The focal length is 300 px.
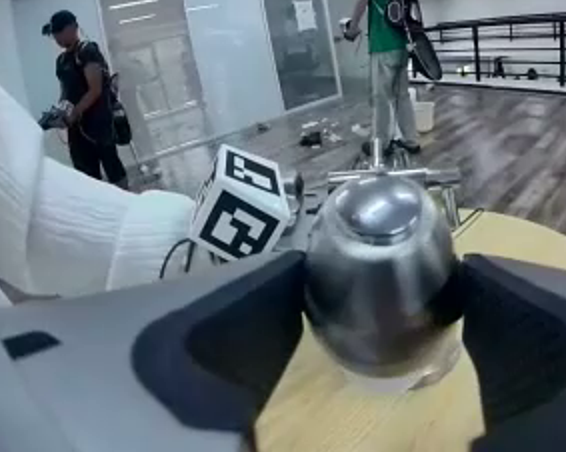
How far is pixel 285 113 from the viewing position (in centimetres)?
454.2

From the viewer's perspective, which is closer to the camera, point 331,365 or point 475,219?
point 331,365

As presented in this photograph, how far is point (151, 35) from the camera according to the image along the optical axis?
3.439m

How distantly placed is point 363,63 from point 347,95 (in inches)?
27.16

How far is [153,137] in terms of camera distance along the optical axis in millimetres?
4034

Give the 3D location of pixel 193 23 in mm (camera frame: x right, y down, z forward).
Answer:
(-1367, -2528, 3516)

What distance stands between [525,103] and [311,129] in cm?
262.4

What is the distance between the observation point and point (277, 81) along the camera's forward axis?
4.276 meters

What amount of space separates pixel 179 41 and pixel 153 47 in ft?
1.139

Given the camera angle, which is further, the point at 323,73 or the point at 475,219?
the point at 323,73

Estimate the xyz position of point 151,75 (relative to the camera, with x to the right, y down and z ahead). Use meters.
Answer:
(-1.822, -1.792, 3.675)

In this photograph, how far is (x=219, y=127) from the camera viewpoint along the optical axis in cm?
426.0

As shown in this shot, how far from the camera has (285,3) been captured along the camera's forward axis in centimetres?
376.6

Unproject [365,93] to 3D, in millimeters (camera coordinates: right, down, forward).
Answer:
(1338, -2222, 4699)

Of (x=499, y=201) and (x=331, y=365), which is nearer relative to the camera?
(x=331, y=365)

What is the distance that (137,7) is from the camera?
10.567 feet

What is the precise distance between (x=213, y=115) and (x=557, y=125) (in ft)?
13.745

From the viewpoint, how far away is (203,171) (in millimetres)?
3275

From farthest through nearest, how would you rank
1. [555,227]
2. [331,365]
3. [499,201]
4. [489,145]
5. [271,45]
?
[271,45]
[489,145]
[499,201]
[555,227]
[331,365]

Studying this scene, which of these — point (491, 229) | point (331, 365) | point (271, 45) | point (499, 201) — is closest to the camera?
point (331, 365)

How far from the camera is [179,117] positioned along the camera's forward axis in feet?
13.210

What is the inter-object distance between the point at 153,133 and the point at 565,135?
4679mm

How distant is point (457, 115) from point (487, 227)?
2.908m
